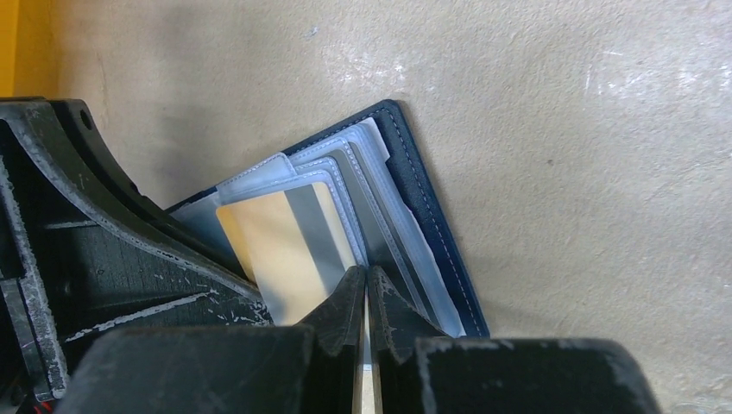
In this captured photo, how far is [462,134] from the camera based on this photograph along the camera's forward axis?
135 millimetres

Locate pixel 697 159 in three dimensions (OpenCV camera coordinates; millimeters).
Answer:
(97, -16, 110)

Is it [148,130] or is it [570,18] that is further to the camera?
[148,130]

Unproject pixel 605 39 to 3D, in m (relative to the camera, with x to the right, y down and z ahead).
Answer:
(0.070, -0.052, 0.111)

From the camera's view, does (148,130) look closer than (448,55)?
No

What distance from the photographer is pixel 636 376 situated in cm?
3.1

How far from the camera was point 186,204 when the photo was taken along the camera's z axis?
0.184 metres

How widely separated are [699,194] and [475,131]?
70 mm

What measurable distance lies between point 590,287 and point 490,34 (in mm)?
94

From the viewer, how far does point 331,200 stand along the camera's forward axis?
0.490 feet

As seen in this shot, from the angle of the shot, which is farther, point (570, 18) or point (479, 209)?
point (479, 209)

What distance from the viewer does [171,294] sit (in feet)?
0.483

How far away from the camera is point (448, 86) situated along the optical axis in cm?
13.3

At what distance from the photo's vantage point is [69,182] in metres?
0.114

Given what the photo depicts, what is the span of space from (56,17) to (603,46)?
0.263 m

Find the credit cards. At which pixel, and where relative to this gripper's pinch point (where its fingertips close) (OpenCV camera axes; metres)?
(277, 250), offset (-0.040, -0.010, 0.014)

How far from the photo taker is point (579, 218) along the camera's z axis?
0.418 ft

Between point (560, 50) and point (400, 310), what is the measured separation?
0.094 metres
